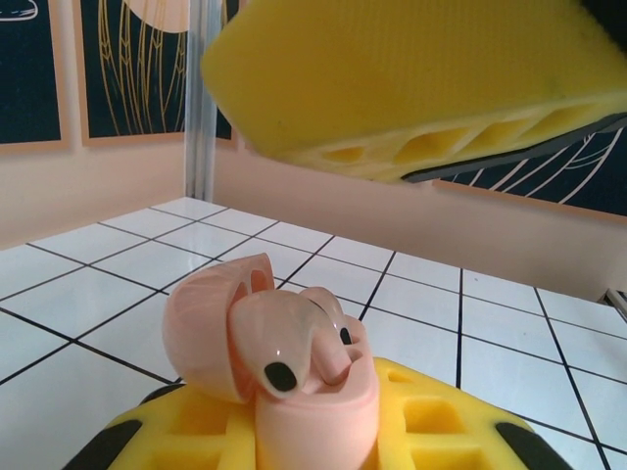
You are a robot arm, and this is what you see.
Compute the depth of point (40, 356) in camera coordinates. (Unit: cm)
It's 29.2 cm away.
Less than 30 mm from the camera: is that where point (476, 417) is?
no
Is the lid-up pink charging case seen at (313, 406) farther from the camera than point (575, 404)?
no
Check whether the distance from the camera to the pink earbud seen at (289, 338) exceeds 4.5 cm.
yes
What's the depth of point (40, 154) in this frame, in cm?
I'd estimate 48.5 cm.
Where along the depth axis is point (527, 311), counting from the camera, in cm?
Looks like 46.9 cm.
